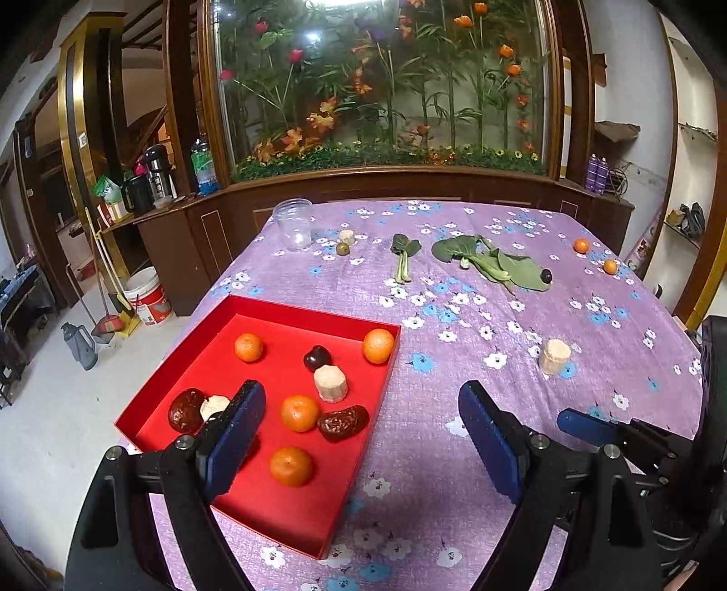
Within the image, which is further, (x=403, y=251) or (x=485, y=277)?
(x=403, y=251)

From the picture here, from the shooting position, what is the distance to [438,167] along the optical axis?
120.0 centimetres

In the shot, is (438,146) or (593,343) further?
(438,146)

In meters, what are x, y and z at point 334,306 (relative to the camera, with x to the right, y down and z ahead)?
(-0.038, 0.000, 0.381)

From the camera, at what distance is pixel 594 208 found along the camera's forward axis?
3.497ft

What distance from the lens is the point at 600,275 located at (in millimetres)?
407

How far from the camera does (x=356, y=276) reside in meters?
0.436

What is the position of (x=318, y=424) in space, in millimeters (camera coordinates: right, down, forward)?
(-37, 99, 218)

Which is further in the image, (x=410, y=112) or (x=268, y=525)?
(x=410, y=112)

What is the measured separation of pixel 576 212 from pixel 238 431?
1.723 meters

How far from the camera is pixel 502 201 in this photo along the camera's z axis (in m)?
1.265

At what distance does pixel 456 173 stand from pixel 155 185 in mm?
1733

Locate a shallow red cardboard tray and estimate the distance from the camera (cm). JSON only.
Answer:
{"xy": [291, 523], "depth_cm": 16.3}

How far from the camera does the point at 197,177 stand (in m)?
1.194

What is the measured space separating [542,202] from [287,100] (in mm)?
1438

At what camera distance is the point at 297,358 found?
303mm

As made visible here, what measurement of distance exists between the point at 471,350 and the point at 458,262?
200 millimetres

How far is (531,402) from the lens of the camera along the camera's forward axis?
23.4 centimetres
